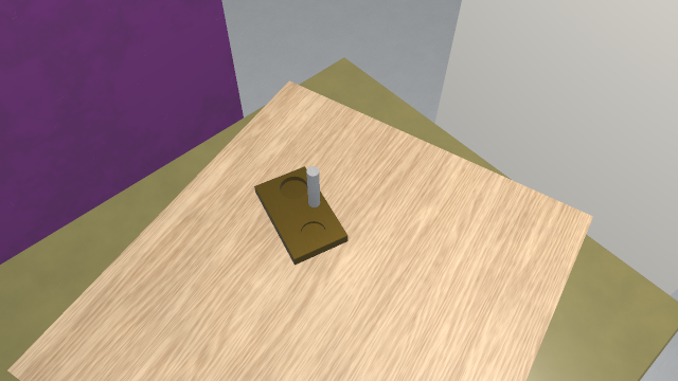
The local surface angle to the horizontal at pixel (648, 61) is 90°.
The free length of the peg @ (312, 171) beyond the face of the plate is 58 millimeters.
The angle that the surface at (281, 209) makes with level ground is 0°.
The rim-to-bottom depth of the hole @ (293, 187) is 7 millimeters.
